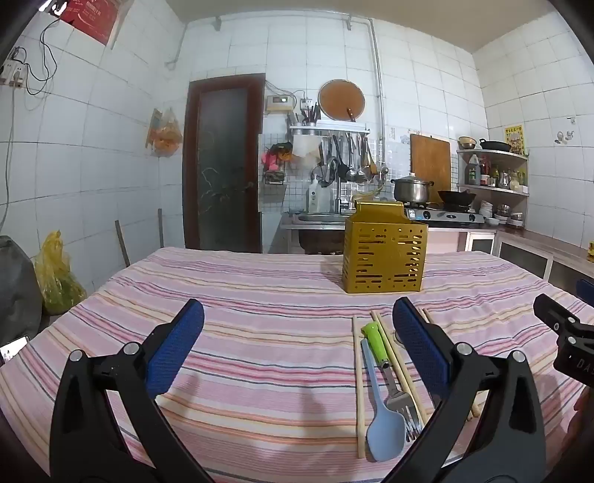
the green-handled fork at (390, 372)–the striped tablecloth at (260, 334) distance:
0.16 metres
the blue spoon at (382, 420)–the gold slotted utensil holder at (385, 253) distance:
0.29 metres
point (147, 151)–point (291, 146) distance:
1.12 metres
point (403, 72)–point (167, 109) distance:
2.06 metres
point (358, 288)–point (153, 165) distance:
1.82 metres
the striped tablecloth at (260, 334) distance to camera:
0.27 metres
